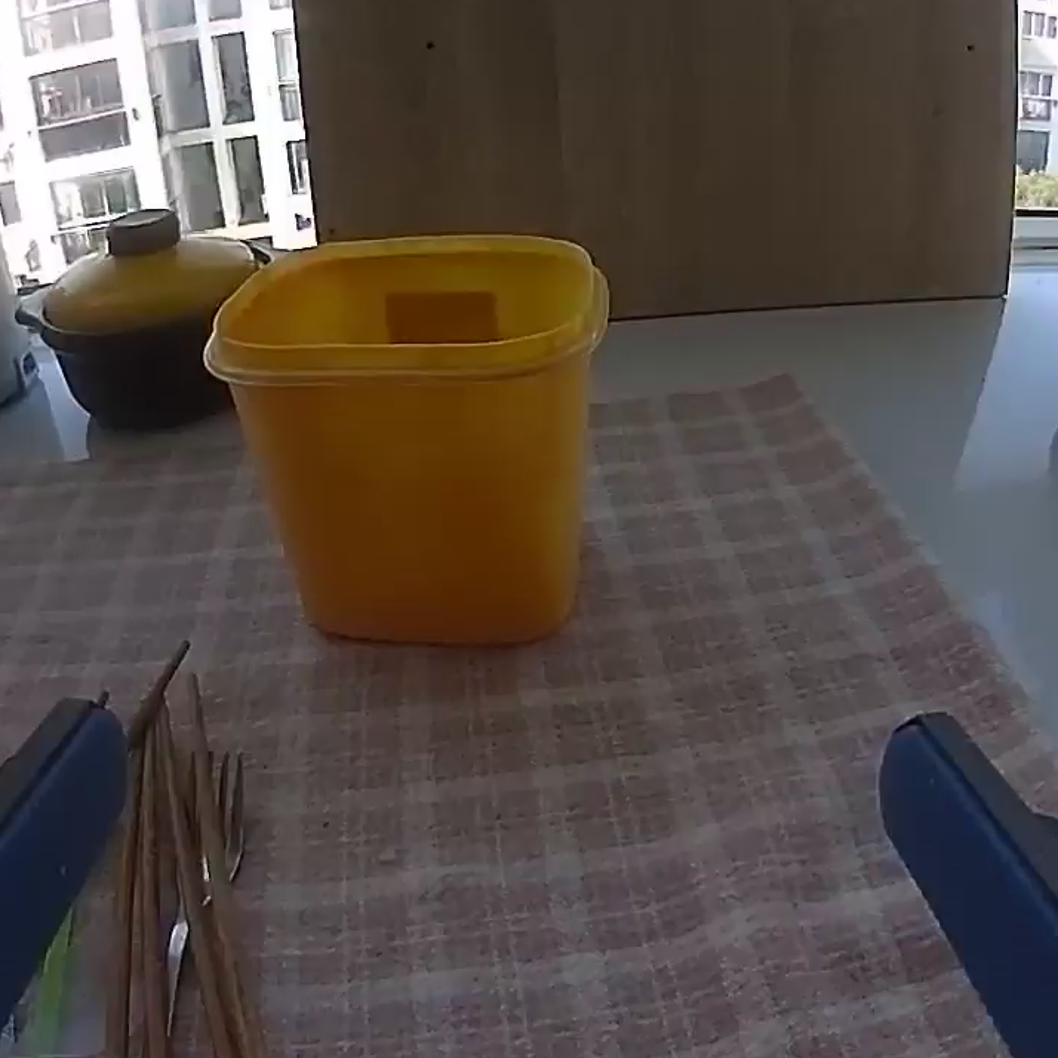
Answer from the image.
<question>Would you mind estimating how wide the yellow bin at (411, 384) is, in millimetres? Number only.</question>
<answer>124</answer>
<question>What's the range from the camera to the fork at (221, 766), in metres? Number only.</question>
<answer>0.323</answer>
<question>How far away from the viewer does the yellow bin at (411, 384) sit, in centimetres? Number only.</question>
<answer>30.1</answer>
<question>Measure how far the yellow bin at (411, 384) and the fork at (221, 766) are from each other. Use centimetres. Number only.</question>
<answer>16.4</answer>
